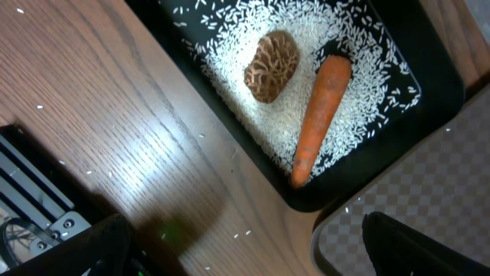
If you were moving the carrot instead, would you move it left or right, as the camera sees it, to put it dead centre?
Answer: left
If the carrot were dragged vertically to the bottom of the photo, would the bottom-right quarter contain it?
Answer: yes
